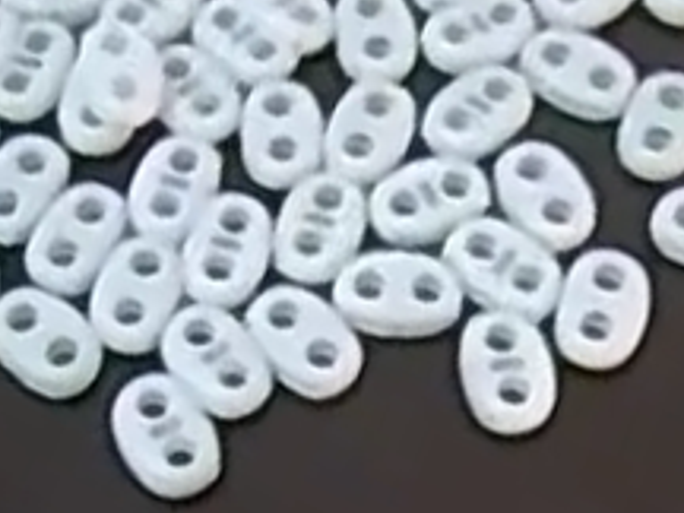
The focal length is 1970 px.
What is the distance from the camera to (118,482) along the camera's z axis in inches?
13.16

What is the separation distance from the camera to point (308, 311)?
0.348 m

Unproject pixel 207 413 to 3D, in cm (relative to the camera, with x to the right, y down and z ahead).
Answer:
(-2.3, 2.7, 33.7)

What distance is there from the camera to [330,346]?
0.342 meters

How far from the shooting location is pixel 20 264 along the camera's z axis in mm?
352

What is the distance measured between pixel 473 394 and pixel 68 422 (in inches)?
2.75

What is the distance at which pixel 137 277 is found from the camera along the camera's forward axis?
0.349 m

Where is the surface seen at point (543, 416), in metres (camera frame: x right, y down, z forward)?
(0.034, 0.027, 0.341)

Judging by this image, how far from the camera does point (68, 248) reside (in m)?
0.352

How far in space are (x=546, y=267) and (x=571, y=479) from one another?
3.9cm

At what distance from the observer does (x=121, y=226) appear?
1.164 ft

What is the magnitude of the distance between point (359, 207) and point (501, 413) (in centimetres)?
4.7

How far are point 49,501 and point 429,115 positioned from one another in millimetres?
102

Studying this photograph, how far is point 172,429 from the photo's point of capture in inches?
13.17

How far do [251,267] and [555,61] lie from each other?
0.239 feet

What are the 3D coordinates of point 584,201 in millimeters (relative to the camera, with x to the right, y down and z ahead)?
(44, -10, 360)

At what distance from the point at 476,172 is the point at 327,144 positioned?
28mm

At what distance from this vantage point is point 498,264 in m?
0.353
